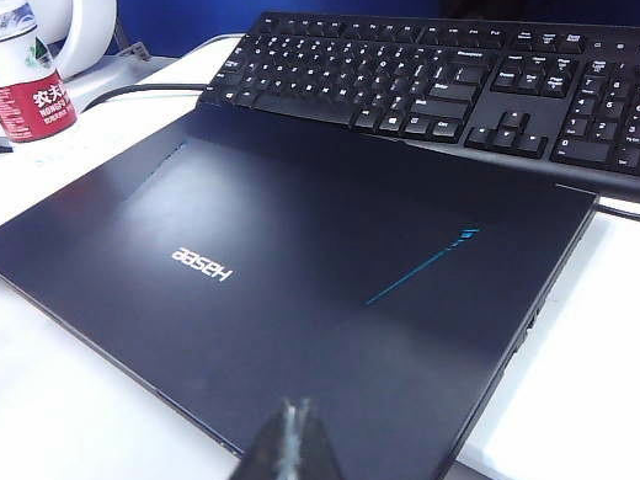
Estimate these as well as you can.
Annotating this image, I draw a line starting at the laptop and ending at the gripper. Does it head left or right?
Right
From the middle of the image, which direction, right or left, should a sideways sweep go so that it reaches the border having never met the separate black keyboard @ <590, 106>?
Left
